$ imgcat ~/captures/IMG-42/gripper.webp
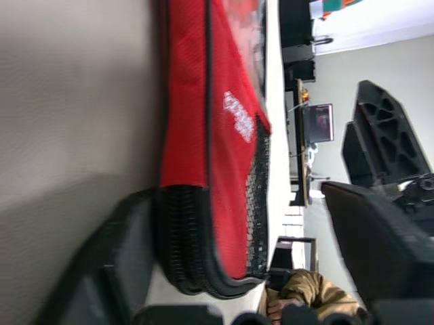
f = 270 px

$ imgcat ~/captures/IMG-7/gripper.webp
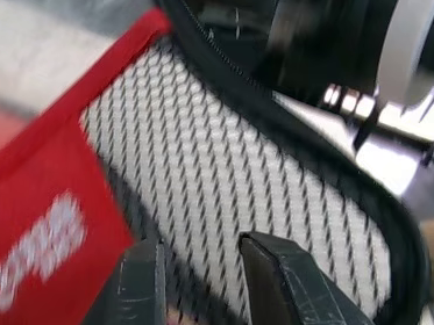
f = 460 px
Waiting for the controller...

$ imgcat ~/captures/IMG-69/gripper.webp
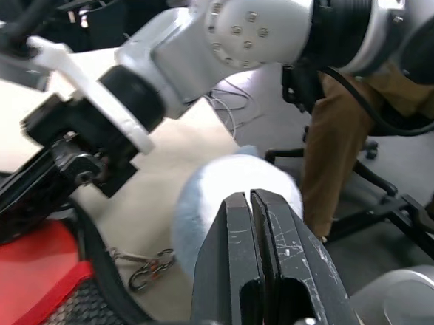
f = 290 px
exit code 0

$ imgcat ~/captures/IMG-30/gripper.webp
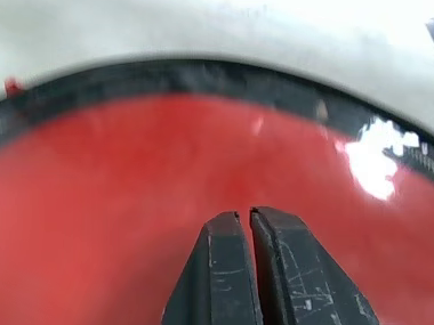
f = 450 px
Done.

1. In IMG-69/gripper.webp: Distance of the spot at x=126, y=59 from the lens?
About 17.2 cm
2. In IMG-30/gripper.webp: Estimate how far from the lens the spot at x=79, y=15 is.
About 24.7 cm
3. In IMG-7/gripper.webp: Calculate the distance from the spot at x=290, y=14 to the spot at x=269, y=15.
About 0.7 cm
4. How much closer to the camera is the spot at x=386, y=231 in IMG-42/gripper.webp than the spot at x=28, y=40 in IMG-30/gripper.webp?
15.6 cm
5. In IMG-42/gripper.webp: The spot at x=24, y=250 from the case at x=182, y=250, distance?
About 4.3 cm
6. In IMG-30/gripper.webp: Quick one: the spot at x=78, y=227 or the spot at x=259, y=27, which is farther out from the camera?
The spot at x=259, y=27
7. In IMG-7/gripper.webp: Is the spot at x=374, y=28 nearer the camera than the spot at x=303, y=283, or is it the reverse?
The spot at x=303, y=283
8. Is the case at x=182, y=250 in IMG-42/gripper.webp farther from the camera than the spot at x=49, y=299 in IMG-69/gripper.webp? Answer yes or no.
No
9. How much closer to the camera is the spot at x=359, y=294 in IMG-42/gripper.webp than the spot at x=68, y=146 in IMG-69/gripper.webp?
6.4 cm
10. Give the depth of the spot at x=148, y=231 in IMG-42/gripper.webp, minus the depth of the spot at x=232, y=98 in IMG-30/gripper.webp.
-7.6 cm
